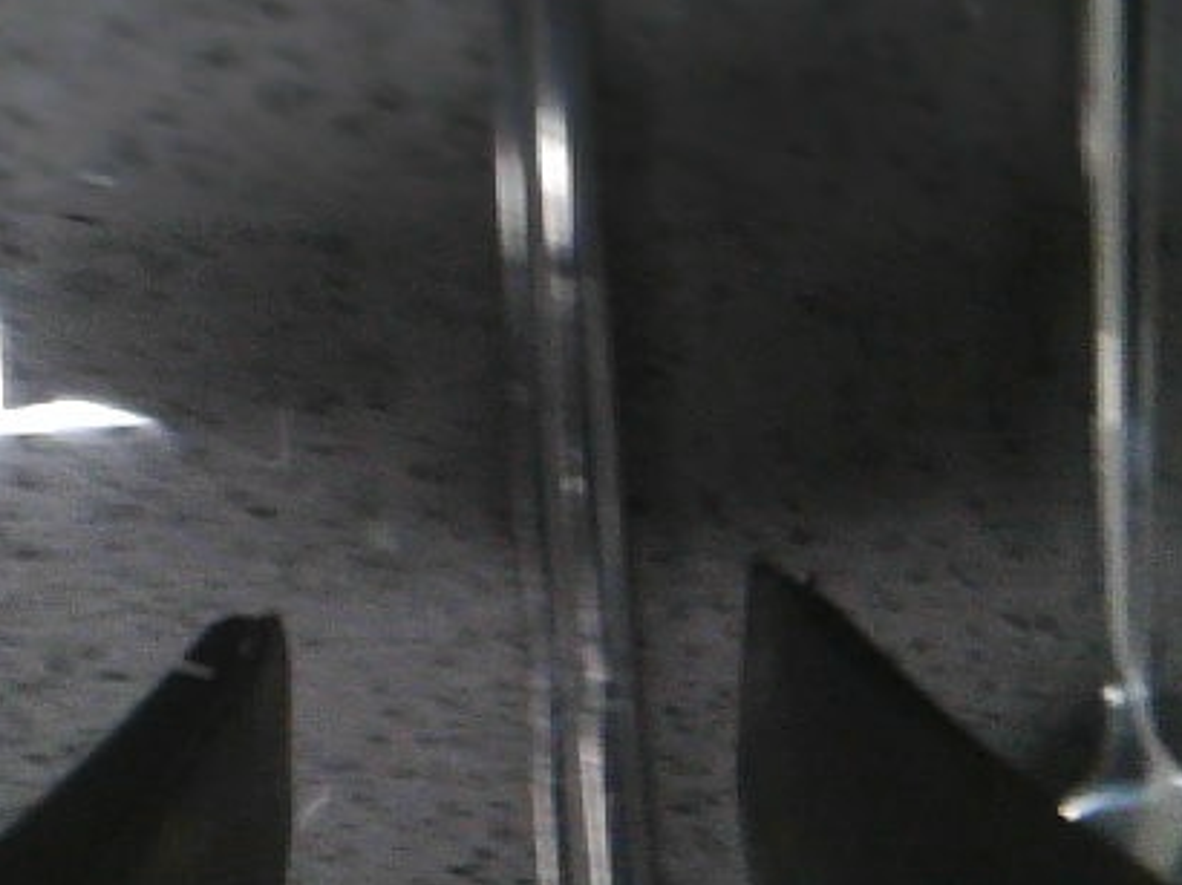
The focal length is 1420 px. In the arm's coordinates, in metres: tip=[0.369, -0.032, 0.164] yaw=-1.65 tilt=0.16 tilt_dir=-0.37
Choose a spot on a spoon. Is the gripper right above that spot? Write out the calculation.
Spoon: at (1174, 820)
Where the gripper would land: (505, 512)
Offset right in the picture ≈ 0.085 m
Offset up in the picture ≈ -0.045 m
Picture right, in the arm's axes = (cos(yaw), sin(yaw)) = (cos(-1.65), sin(-1.65)) = (-0.079, -0.997)
Picture up, in the arm's axes = (-sin(yaw), cos(yaw)) = (0.997, -0.079)
Move = offset right × picture right + offset up × picture up = 0.085 × (-0.079, -0.997) + (-0.045) × (0.997, -0.079) = (-0.052, -0.081) m
Goal = tip + move = (0.369, -0.032) + (-0.052, -0.081) = (0.317, -0.113) m
Distance to move = √((-0.052)² + (-0.081)²) = 0.096 m
Lined up (within 0.02 m)? 0.096 ≥ 0.02, so no
